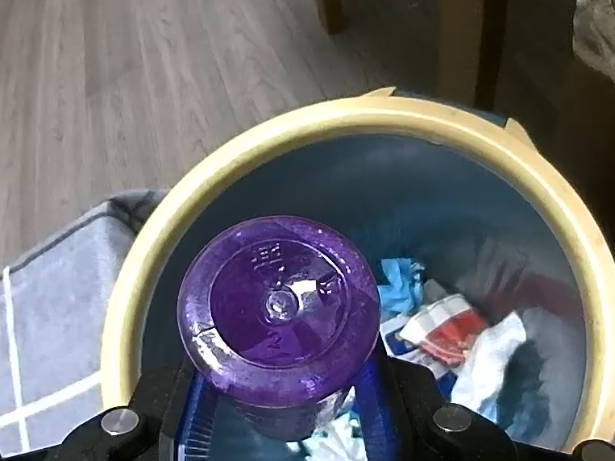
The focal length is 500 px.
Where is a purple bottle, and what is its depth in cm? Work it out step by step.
Position in the image: (276, 307)
Endpoints: (209, 243), (351, 382)
Size in the image = √((351 - 209)² + (382 - 243)²) = 199 px
Real size ≈ 4.1 cm
Distance = focal length × real size / size in the image = 500 × 4.1 / 199 = 10.3 cm
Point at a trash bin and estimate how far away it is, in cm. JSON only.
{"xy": [424, 180], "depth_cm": 28.6}
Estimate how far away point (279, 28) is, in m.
0.705
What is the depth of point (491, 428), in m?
0.073
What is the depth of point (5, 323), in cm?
32.9
